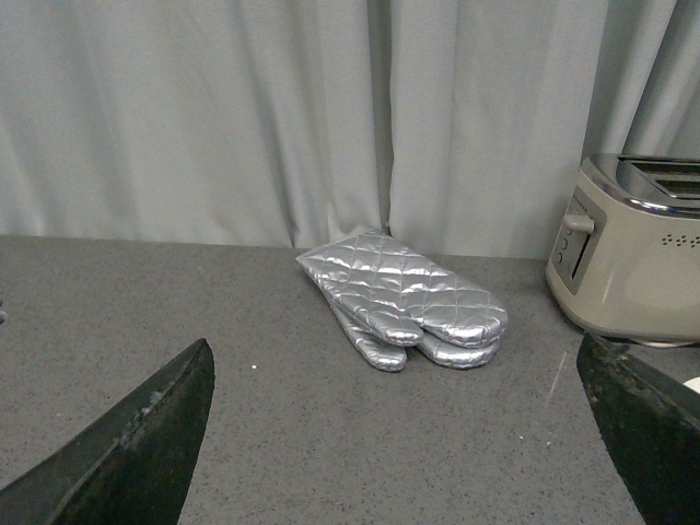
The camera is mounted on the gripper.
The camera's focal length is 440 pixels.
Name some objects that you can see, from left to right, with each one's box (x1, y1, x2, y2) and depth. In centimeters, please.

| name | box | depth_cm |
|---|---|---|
| white curtain | [0, 0, 700, 258] | 58.9 |
| silver oven mitt | [296, 231, 508, 349] | 55.6 |
| silver oven mitt | [329, 301, 499, 372] | 47.8 |
| beige toaster | [546, 154, 700, 343] | 46.7 |

